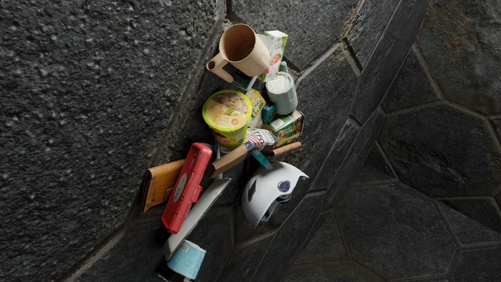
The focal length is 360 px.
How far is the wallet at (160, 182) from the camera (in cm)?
82.7
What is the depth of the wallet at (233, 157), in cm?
87.5
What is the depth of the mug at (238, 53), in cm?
78.8
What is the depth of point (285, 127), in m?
1.052
